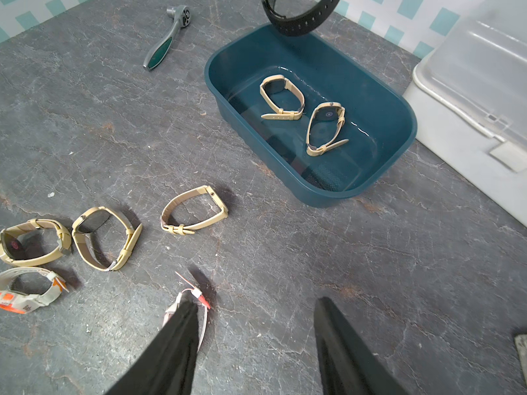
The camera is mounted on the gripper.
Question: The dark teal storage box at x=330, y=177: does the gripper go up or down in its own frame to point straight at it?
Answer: It's down.

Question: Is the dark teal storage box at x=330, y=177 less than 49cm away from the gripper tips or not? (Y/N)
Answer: Y

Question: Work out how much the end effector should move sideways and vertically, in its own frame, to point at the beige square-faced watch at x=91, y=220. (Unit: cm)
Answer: Move 18.9cm to the left and 5.2cm down.

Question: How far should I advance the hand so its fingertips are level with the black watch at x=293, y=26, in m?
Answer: Estimated 0.207m.

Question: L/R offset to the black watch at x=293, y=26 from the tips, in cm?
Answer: Should be 3.7cm to the right.

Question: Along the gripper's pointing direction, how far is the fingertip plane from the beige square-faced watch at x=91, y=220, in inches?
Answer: About 5.9in along the axis.

